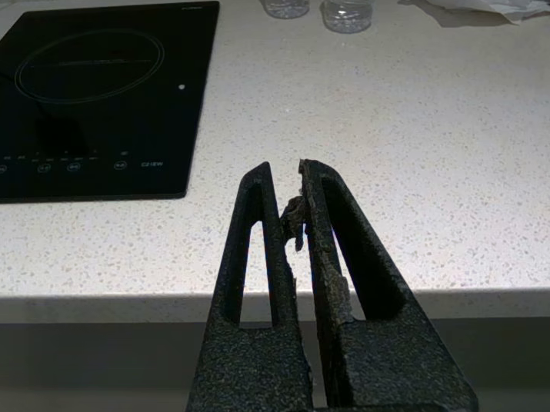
Of the point at (86, 348) and the point at (38, 28), the more distant from the viewpoint is the point at (38, 28).
The camera is separated from the point at (142, 188) by 45 centimetres.
Between the point at (135, 383) and the point at (449, 114), the distance is 42 centimetres.
The point at (449, 114) lies at roughly 52 centimetres from the camera.
The estimated depth of the point at (208, 136) from the camera is 51 centimetres.
In this photo, of the point at (521, 213) and the point at (135, 383), the one closer to the camera is the point at (521, 213).
The point at (38, 28) lies at a distance from the point at (208, 136) of about 38 centimetres.
